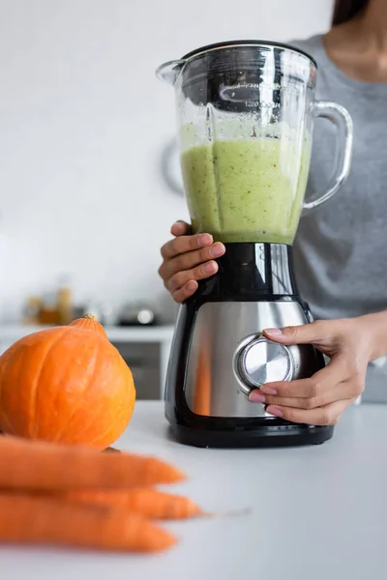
What would the blender lid measure tip to tip? Report lengths in metres.
Answer: ~0.127 m
What would the blender measure tip to tip? Report lengths in metres.
Answer: ~0.397 m
How wide is the stainless steel blender base @ (x=239, y=353), so I know how far to open the claw? Report lengths in metres.
Answer: ~0.193 m
width check, the blender pitcher vs 0.08 m: is it wider
(yes/no)
Answer: yes
